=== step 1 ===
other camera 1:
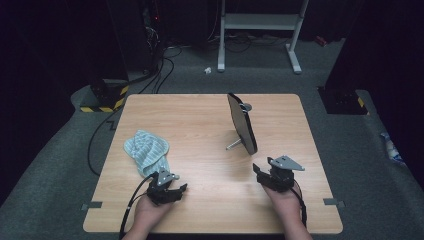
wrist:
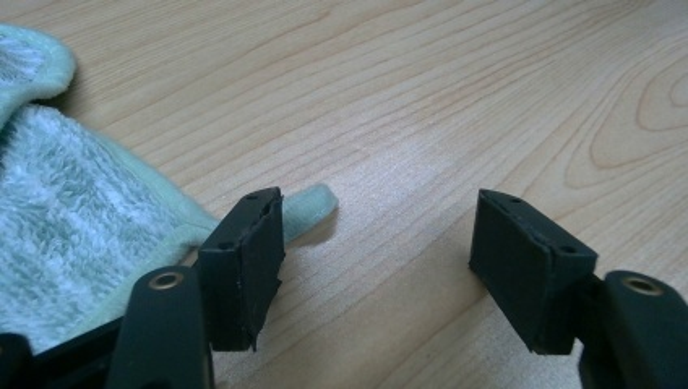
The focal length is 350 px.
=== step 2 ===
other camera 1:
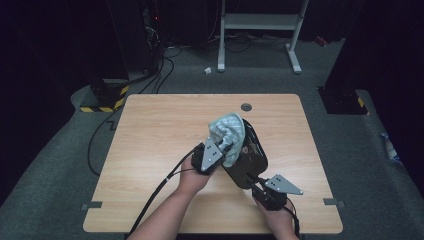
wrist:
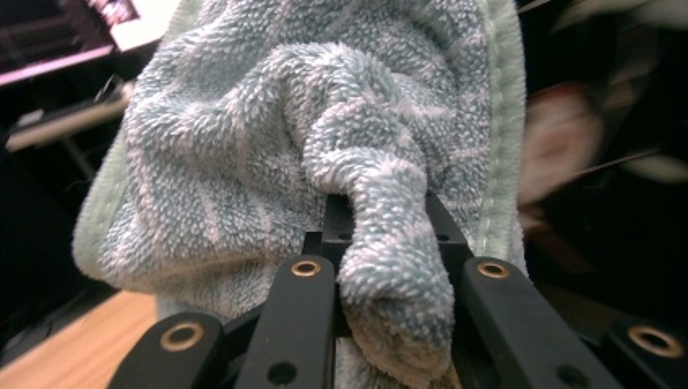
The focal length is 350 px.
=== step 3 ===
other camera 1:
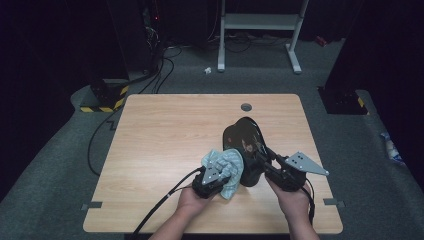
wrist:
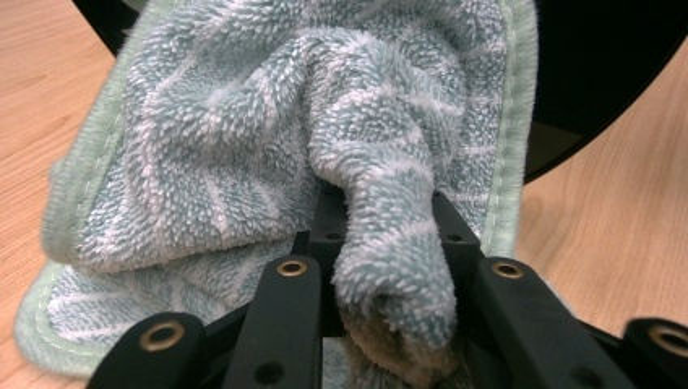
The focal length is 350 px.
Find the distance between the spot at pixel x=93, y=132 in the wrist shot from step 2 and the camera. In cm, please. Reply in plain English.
From where the picture was taken, the spot at pixel x=93, y=132 in the wrist shot from step 2 is about 146.9 cm away.
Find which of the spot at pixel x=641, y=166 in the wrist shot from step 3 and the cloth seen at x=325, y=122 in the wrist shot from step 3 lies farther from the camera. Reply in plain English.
Of the spot at pixel x=641, y=166 in the wrist shot from step 3 and the cloth seen at x=325, y=122 in the wrist shot from step 3, the one farther from the camera is the spot at pixel x=641, y=166 in the wrist shot from step 3.
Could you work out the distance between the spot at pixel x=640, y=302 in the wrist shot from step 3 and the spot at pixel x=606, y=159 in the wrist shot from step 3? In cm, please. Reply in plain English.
Measured in 3D, the distance from the spot at pixel x=640, y=302 in the wrist shot from step 3 to the spot at pixel x=606, y=159 in the wrist shot from step 3 is 7.5 cm.
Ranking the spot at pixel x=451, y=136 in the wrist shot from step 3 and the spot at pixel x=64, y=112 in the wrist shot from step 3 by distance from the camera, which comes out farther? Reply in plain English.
Checking the spot at pixel x=451, y=136 in the wrist shot from step 3 against the spot at pixel x=64, y=112 in the wrist shot from step 3, the farther from the camera turns out to be the spot at pixel x=64, y=112 in the wrist shot from step 3.
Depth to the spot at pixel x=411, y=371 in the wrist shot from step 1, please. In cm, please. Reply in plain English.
The spot at pixel x=411, y=371 in the wrist shot from step 1 lies at roughly 9.1 cm from the camera.
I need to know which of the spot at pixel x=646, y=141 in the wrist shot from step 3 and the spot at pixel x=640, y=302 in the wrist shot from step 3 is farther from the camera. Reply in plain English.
Between the spot at pixel x=646, y=141 in the wrist shot from step 3 and the spot at pixel x=640, y=302 in the wrist shot from step 3, the object deeper in the scene is the spot at pixel x=646, y=141 in the wrist shot from step 3.
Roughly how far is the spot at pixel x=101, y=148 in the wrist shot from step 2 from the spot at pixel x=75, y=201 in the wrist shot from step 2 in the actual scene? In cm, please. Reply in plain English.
The spot at pixel x=101, y=148 in the wrist shot from step 2 and the spot at pixel x=75, y=201 in the wrist shot from step 2 are 25.8 cm apart.
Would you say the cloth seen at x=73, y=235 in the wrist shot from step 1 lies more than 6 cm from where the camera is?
yes
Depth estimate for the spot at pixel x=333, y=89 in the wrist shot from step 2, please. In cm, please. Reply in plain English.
From where the picture was taken, the spot at pixel x=333, y=89 in the wrist shot from step 2 is about 8.9 cm away.
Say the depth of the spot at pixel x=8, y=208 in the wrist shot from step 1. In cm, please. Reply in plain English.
As far as I can tell, the spot at pixel x=8, y=208 in the wrist shot from step 1 is 9.9 cm from the camera.
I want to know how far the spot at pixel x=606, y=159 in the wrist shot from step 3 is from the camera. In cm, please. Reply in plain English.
From where the picture was taken, the spot at pixel x=606, y=159 in the wrist shot from step 3 is about 16.7 cm away.
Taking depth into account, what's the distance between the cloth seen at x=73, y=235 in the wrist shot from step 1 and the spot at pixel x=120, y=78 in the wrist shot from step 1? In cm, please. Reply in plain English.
The 3D distance between the cloth seen at x=73, y=235 in the wrist shot from step 1 and the spot at pixel x=120, y=78 in the wrist shot from step 1 comes to 7.6 cm.
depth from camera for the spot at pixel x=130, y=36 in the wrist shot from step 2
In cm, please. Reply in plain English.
The spot at pixel x=130, y=36 in the wrist shot from step 2 is at a depth of 143.7 cm.
